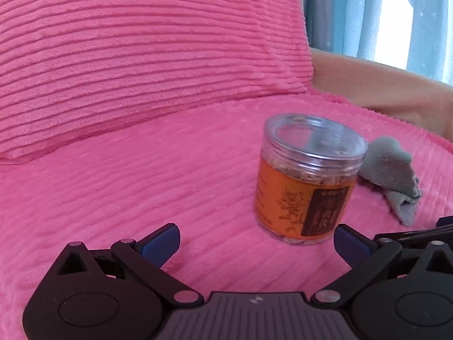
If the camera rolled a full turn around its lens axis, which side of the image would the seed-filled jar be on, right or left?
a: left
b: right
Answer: b
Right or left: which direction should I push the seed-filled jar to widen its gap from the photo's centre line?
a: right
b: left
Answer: a
